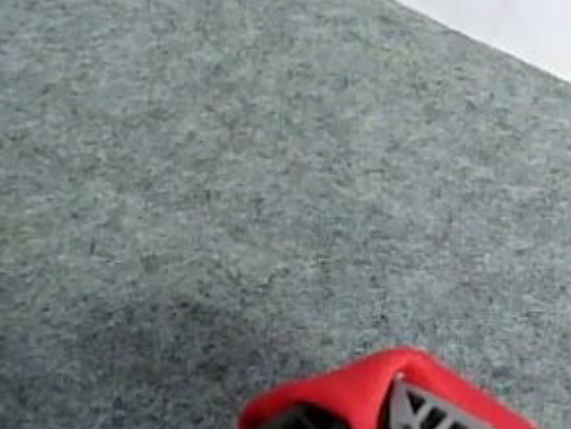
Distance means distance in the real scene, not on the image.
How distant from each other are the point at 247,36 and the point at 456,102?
62 mm

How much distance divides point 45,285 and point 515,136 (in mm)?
125

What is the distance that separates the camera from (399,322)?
0.663 ft

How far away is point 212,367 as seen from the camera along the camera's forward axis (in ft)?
0.639

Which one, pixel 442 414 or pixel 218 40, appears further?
pixel 218 40

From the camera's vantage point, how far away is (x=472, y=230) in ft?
0.714

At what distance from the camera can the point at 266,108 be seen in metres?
0.240

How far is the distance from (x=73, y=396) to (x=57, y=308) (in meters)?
0.022

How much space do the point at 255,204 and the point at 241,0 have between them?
0.073 meters

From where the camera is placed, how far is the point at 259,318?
0.202 meters

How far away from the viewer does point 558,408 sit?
0.189m

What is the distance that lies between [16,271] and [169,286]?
33 mm

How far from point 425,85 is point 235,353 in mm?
98

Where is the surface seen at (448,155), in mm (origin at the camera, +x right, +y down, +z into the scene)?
(43, -16, 233)

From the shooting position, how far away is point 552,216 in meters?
0.221

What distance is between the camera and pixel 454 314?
20.3cm

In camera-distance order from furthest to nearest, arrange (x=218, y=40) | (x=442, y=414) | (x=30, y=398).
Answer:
(x=218, y=40), (x=30, y=398), (x=442, y=414)

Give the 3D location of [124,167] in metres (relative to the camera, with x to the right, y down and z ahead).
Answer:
(-0.039, -0.011, 0.225)

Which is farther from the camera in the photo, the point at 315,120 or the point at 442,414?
the point at 315,120

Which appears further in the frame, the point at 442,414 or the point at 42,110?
the point at 42,110

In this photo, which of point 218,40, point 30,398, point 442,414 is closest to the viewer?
point 442,414

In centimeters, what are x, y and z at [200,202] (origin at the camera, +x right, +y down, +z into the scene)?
(-2.0, -0.3, 22.0)

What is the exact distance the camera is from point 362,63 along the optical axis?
253 mm
